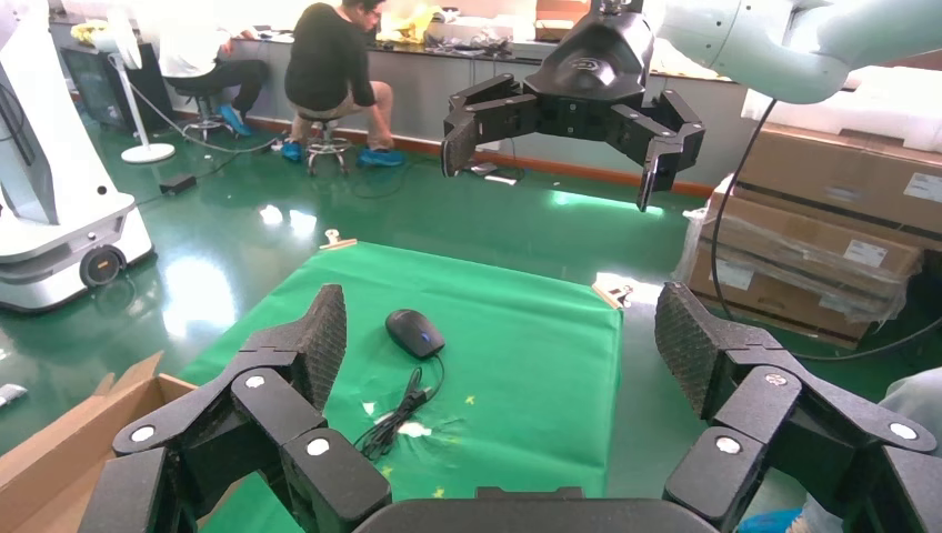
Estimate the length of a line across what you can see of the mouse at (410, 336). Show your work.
Actual size: about 6.0 cm
Opposite edges: (400, 347), (428, 319)
Size in the image = sqrt((428 - 400)^2 + (347 - 319)^2) = 40 px
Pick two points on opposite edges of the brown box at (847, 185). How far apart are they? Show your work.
Actual size: about 30.0 cm
Opposite edges: (837, 224), (862, 136)
Size in the image = sqrt((862 - 837)^2 + (224 - 136)^2) = 91 px
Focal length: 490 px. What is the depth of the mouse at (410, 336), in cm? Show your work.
Distance from the camera = focal length * actual size / size in the image = 490 * 6.0 / 40 = 73.5 cm
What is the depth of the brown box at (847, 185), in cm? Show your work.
Distance from the camera = focal length * actual size / size in the image = 490 * 30.0 / 91 = 161.5 cm
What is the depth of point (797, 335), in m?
1.91
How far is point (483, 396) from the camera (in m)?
0.66
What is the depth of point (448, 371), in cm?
69.6
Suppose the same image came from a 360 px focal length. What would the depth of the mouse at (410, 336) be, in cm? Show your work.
Distance from the camera = focal length * actual size / size in the image = 360 * 6.0 / 40 = 54.0 cm
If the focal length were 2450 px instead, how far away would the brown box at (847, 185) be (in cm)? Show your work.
Distance from the camera = focal length * actual size / size in the image = 2450 * 30.0 / 91 = 807.7 cm
